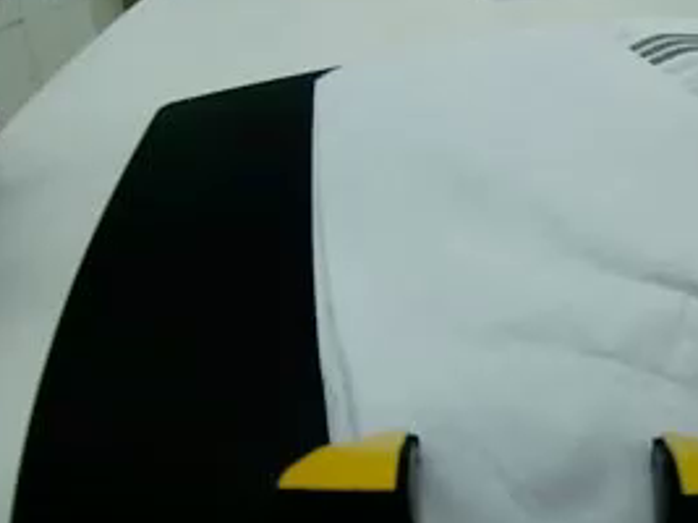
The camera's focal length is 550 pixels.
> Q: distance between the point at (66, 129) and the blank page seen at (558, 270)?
About 35.5 centimeters, straight-line.
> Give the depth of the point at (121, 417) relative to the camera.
Its depth is about 15.9 centimeters.
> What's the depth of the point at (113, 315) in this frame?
Maybe 19.6 centimeters.
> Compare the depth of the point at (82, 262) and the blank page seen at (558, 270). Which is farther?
I'd go with the point at (82, 262).
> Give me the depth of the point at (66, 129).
It's roughly 36.2 centimeters from the lens.
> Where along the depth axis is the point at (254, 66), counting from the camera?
Roughly 37.1 centimeters.
